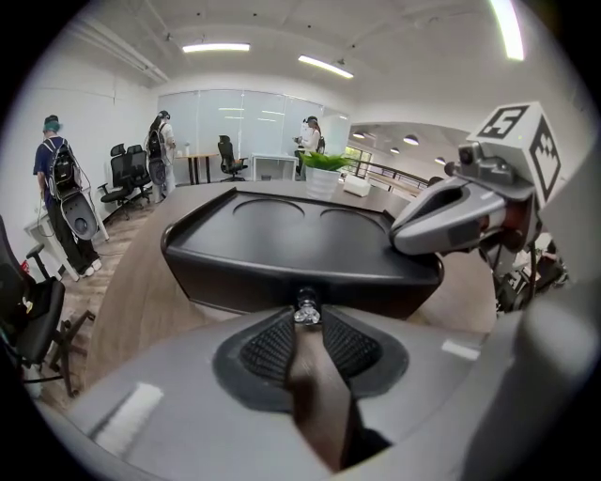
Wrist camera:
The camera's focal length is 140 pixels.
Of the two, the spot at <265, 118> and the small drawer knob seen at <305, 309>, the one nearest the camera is the small drawer knob seen at <305, 309>.
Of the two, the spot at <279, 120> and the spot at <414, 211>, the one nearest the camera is the spot at <414, 211>.
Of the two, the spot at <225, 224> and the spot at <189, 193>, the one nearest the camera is the spot at <225, 224>.
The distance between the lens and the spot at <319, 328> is 5.1 in.
